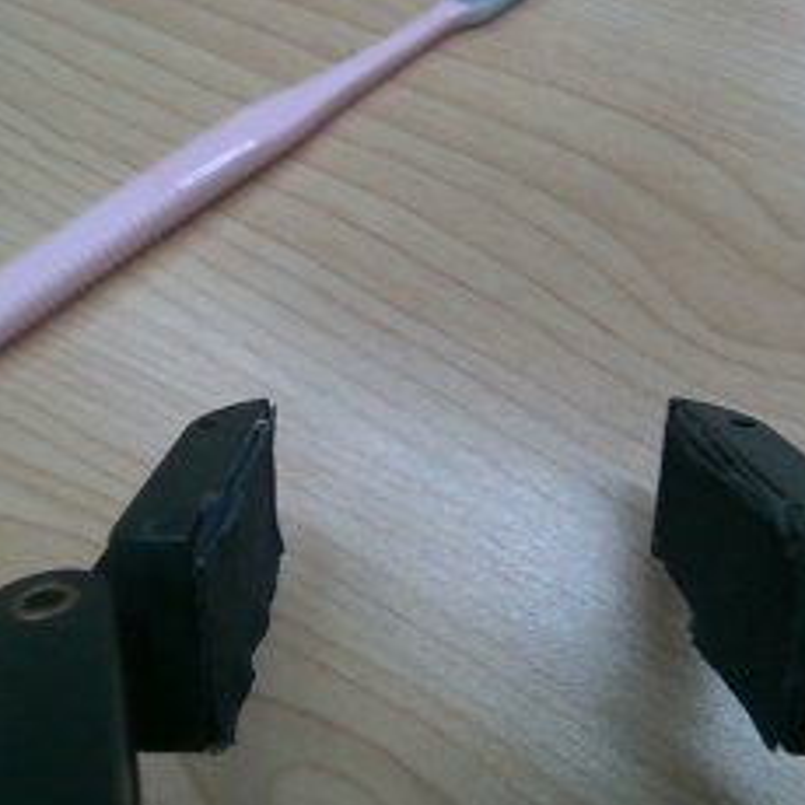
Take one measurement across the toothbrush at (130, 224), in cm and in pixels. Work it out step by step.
True size ~ 1.2 cm
Endpoints: (111, 195), (146, 247)
Size in pixels = sqrt((146 - 111)**2 + (247 - 195)**2) = 63 px
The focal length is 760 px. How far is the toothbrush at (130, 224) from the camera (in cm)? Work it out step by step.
Distance from the camera = focal length * true size / size in pixels = 760 * 1.2 / 63 = 14.5 cm
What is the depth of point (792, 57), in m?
0.152
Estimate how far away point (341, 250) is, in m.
0.142
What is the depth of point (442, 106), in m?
0.155
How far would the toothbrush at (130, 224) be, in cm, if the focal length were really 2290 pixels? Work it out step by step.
Distance from the camera = focal length * true size / size in pixels = 2290 * 1.2 / 63 = 43.6 cm
